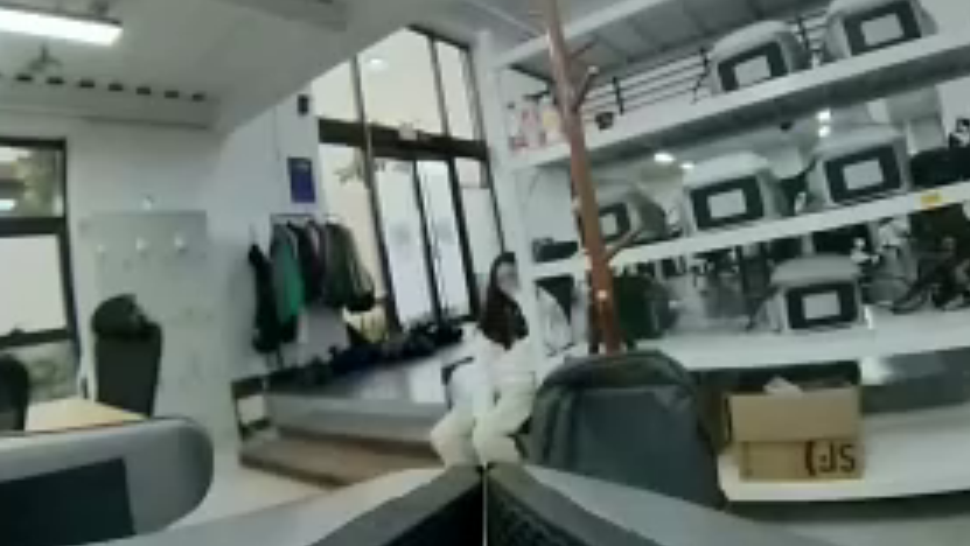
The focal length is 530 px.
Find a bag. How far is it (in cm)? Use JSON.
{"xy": [625, 421], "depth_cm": 78.4}
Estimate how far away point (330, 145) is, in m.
5.711
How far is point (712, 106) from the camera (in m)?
1.549
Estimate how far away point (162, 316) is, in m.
3.346
